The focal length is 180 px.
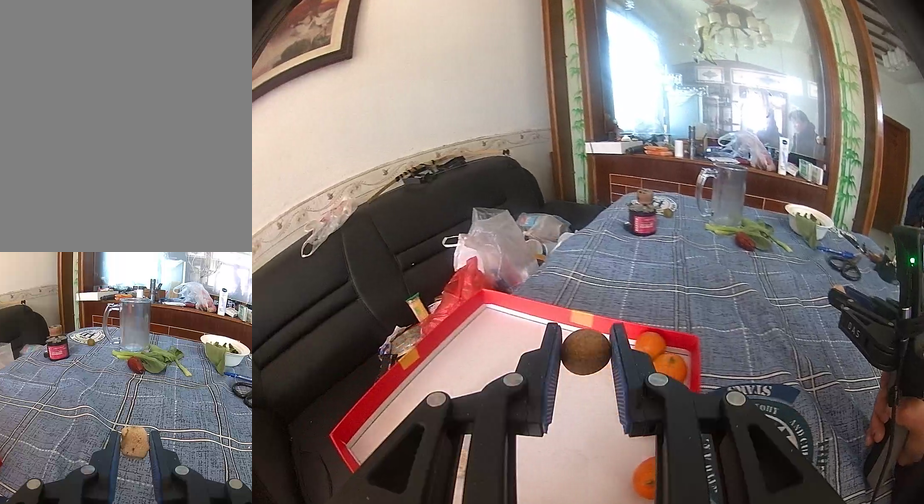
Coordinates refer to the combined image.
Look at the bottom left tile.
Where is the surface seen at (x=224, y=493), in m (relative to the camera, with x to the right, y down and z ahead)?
(0.044, 0.051, 0.057)

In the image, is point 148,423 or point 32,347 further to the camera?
point 32,347

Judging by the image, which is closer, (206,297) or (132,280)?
(206,297)

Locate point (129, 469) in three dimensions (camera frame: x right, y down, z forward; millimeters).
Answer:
(4, 103, 181)

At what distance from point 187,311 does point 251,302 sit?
0.42m

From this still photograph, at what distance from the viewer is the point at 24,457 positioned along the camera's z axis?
18.3 centimetres

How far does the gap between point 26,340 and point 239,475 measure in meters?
1.35

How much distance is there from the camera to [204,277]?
877mm

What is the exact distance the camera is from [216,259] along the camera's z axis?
0.79 metres

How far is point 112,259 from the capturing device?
3.924 ft

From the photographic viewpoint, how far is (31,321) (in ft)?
3.76

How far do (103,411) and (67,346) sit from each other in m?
0.25

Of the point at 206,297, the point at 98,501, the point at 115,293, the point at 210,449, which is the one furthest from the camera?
the point at 115,293

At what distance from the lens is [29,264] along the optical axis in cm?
112.9

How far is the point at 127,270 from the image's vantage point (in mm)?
1169

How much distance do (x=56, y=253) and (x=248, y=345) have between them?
175.1cm

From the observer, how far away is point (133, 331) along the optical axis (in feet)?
1.42
